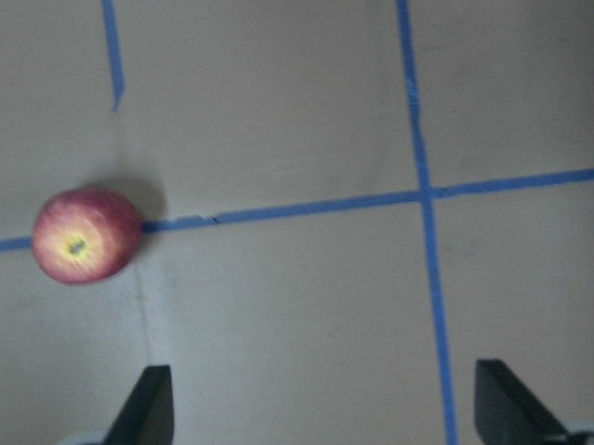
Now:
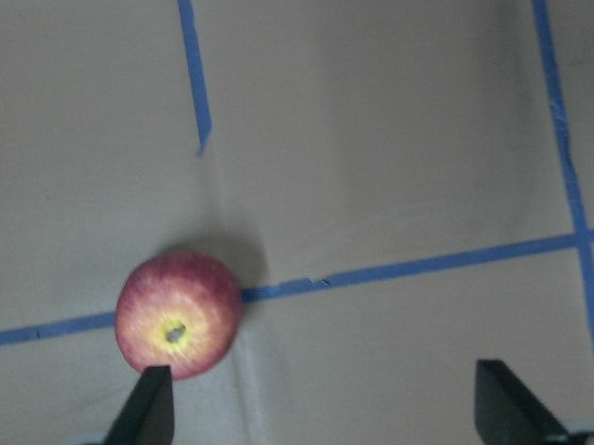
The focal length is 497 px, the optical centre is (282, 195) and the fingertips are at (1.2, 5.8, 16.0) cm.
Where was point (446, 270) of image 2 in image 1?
[312, 214]
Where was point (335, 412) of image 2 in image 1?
[216, 323]
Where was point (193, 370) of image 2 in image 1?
[90, 277]
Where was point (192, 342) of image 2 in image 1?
[89, 255]
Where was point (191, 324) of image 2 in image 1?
[88, 240]
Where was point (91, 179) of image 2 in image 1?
[24, 126]
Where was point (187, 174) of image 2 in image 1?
[103, 126]
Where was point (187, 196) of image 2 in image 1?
[103, 144]
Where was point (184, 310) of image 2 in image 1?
[83, 229]
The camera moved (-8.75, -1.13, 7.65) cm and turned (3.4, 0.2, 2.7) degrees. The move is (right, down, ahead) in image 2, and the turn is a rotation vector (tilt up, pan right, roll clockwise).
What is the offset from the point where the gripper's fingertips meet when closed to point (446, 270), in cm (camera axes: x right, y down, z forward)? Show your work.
Match in image 1: (312, 214)
Lens distortion: small
Corrected for the turn = (312, 214) rotated by (-3.4, -0.2, -2.7) degrees = (312, 242)
Parallax in x = 312 - 446 = -134 px
Pixels from centre = 312 - 282 = 30 px
Depth = (focal length * move right - pixels from centre * move ahead) / parallax = (497 * (-8.75) - 30 * 7.65) / (-134) = (-4348.75 - 229.5) / (-134) = -4578.25 / (-134) = 34.2 cm
Right of the camera = (x - centre x) * depth / focal length = (446 - 282) * 34.2 / 497 = 11.3 cm
Down from the camera = (y - centre y) * depth / focal length = (270 - 195) * 34.2 / 497 = 5.2 cm
From the fingertips = (right, down, depth) - fingertips = (11.3, 5.2, 34.2) - (1.2, 5.8, 16.0) = (10.1, -0.6, 18.2) cm
Would closing now pinch that exact spot? no
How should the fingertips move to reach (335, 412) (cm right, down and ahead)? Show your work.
Match in image 1: (216, 323)
Lens distortion: small
Corrected for the turn = (216, 323) rotated by (-3.4, -0.2, -2.7) degrees = (220, 358)
Parallax in x = 220 - 335 = -115 px
Pixels from centre = 220 - 282 = -62 px
Depth = (focal length * move right - pixels from centre * move ahead) / parallax = (497 * (-8.75) - (-62) * 7.65) / (-115) = (-4348.75 - (-474.3)) / (-115) = -3874.45 / (-115) = 33.7 cm
Right of the camera = (x - centre x) * depth / focal length = (335 - 282) * 33.7 / 497 = 3.6 cm
Down from the camera = (y - centre y) * depth / focal length = (412 - 195) * 33.7 / 497 = 14.7 cm
From the fingertips = (right, down, depth) - fingertips = (3.6, 14.7, 33.7) - (1.2, 5.8, 16.0) = (2.4, 8.9, 17.7) cm
Would closing now pinch that exact spot? no
